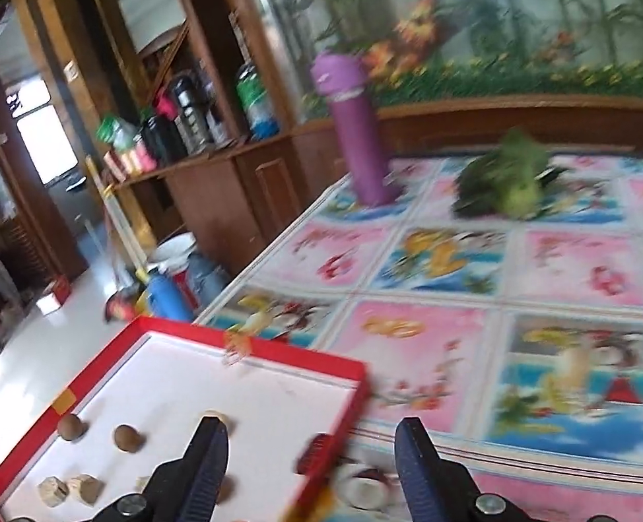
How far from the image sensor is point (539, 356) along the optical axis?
263 mm

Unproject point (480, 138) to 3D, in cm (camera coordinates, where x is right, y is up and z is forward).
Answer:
(50.8, 40.9, 120.7)

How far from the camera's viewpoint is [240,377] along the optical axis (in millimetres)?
325

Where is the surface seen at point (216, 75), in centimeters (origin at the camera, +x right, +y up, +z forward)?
(-41.0, 76.2, 148.9)

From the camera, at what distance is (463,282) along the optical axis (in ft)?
1.21

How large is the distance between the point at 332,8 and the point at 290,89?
0.37 meters

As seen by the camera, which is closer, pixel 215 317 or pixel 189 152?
pixel 215 317

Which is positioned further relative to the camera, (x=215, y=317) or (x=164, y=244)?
(x=164, y=244)

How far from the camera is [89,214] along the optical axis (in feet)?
12.73

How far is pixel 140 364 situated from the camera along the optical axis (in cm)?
36.8

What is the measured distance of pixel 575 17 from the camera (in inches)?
36.75

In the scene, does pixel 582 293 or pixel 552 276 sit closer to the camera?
pixel 582 293

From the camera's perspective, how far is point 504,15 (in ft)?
3.42

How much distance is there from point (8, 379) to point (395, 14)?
9.678ft

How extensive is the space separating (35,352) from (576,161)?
9.873 feet

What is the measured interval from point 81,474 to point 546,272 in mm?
451

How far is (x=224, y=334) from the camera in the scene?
33.5 centimetres

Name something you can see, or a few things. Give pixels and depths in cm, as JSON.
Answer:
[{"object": "table", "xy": [580, 284], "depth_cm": 31.4}]
